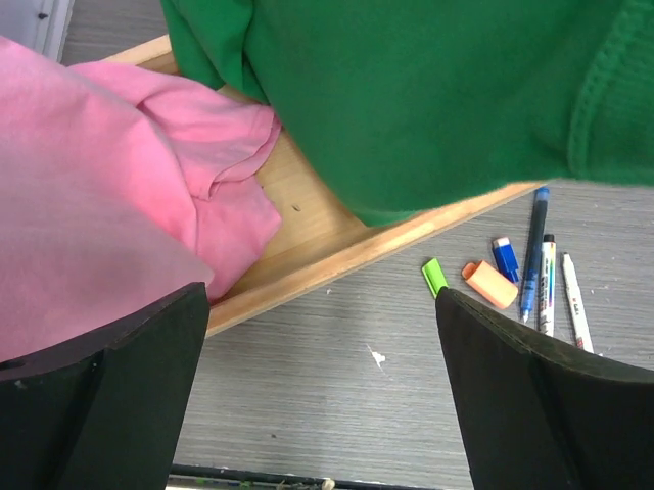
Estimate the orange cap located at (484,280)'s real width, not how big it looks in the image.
That'd be about 0.9 in.
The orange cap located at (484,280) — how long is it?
Maybe 1.9 in.
